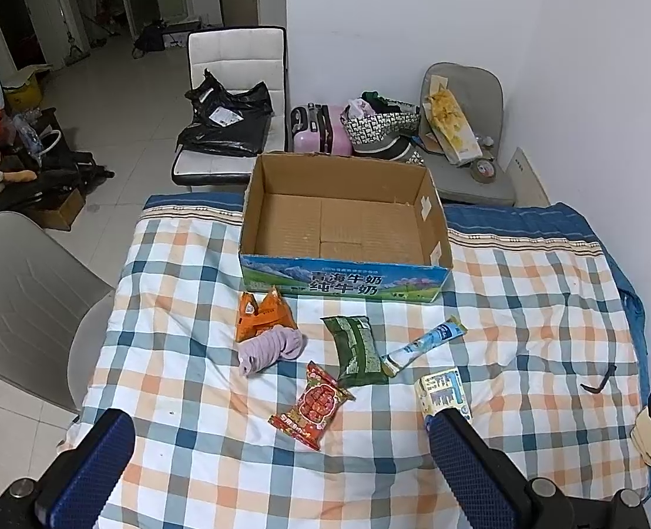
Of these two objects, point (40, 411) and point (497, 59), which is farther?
point (497, 59)

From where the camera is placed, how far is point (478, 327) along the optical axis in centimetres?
58.0

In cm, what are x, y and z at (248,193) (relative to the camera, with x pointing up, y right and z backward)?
(11.9, -12.4, -57.7)

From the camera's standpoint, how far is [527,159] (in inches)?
47.97

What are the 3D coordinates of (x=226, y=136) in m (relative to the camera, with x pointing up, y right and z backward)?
(0.480, -0.350, -1.237)

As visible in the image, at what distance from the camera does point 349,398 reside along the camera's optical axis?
48.9 cm

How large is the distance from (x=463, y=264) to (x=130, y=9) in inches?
172.59

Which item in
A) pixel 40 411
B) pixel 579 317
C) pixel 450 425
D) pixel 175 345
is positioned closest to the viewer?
pixel 450 425

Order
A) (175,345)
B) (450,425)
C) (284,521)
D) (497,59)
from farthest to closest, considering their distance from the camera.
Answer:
(497,59), (175,345), (284,521), (450,425)

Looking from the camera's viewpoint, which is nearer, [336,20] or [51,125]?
[336,20]

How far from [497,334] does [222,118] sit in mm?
1185

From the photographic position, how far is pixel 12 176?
114.0cm

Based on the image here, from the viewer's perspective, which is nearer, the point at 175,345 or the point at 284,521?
the point at 284,521

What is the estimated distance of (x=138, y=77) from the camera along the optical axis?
2551 mm

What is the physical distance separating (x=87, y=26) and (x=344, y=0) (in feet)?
13.098

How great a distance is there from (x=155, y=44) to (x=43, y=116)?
1912mm

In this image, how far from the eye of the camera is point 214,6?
2.957m

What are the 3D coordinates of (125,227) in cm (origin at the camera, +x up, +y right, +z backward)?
(20.2, -95.6, -155.2)

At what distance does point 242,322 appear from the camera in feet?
1.729

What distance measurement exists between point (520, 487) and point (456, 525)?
1.527 ft

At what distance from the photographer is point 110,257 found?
4.738 ft

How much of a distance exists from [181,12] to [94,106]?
171.4 centimetres

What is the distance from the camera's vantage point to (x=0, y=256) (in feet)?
1.789
